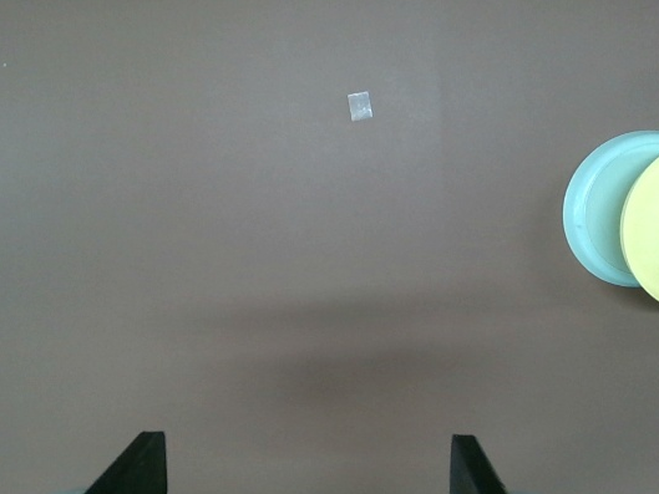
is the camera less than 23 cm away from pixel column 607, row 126 No
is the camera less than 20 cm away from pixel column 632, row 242 No
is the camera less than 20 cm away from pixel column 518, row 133 No
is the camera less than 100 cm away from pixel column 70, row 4 Yes
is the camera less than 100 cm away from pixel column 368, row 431 Yes
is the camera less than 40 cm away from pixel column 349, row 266 No
